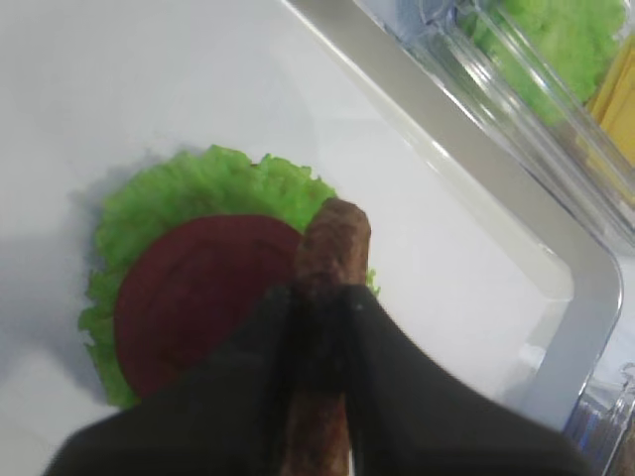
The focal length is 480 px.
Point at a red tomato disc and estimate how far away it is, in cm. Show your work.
Location: (190, 290)
Endpoints: (117, 356), (269, 218)
Size in the image = sqrt((269 - 117)**2 + (356 - 218)**2) = 205 px
Actual size ~ 7.4 cm
Distance from the camera = focal length * actual size / size in the image = 480 * 7.4 / 205 = 17.3 cm
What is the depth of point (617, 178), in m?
0.223
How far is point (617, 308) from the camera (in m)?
0.278
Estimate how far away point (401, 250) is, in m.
0.250
